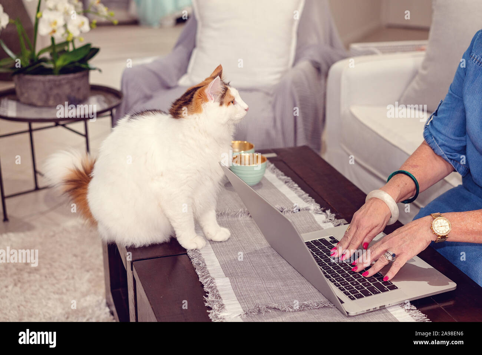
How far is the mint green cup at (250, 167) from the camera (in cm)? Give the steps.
Edge pixels: (229, 167), (266, 167)
Physical span ≈ 10.3 cm
Apparent span = 266 − 229 = 37 px
Focal length ≈ 460 px
Depth = focal length × physical span ÷ apparent span = 460 × 10.3 ÷ 37 = 128.1 cm
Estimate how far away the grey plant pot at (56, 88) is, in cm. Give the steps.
Edge pixels: (15, 91), (89, 87)
Physical span ≈ 32.4 cm
Apparent span = √((89 − 15)² + (91 − 87)²) = 74 px
Depth = focal length × physical span ÷ apparent span = 460 × 32.4 ÷ 74 = 201.4 cm
